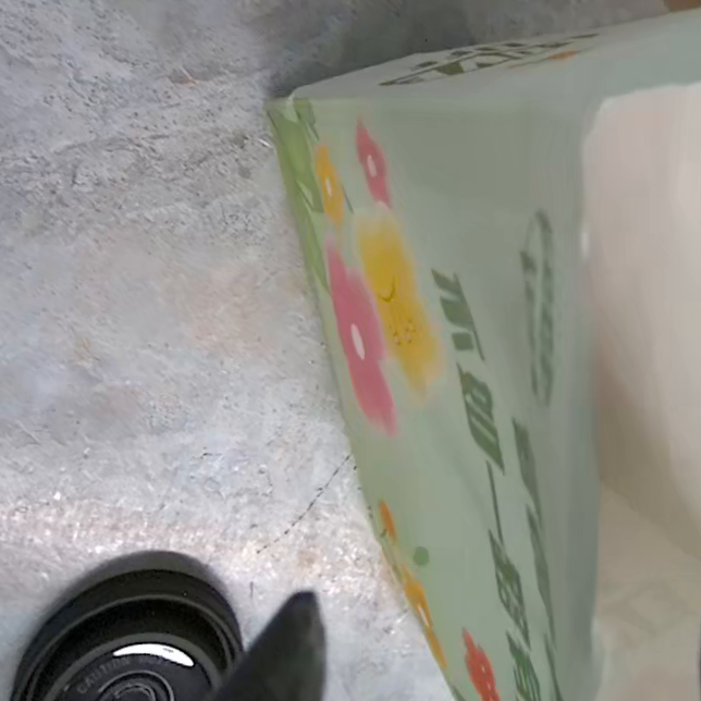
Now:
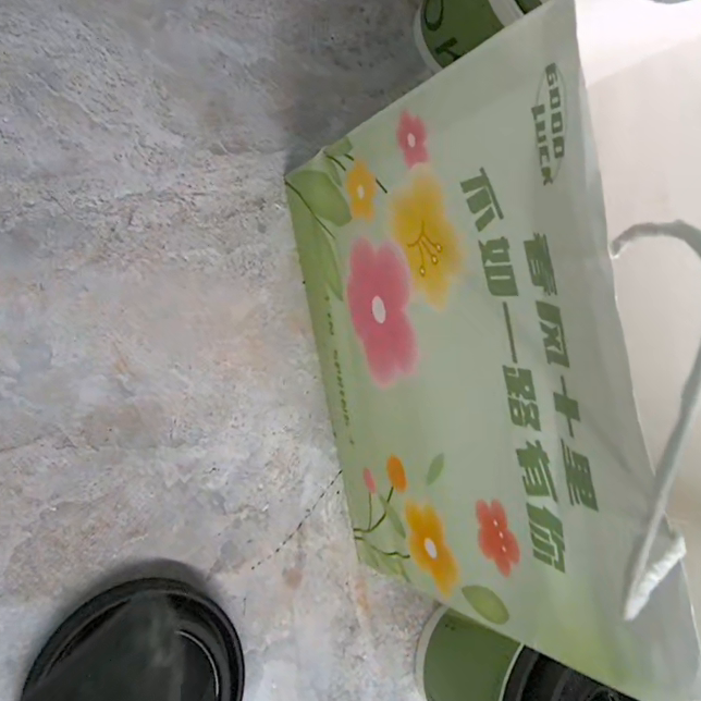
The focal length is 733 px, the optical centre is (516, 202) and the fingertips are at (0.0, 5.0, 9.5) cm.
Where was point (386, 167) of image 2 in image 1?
[349, 179]
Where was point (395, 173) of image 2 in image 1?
[359, 195]
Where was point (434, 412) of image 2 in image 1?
[419, 502]
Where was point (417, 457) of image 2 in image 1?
[405, 527]
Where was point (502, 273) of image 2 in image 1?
[484, 426]
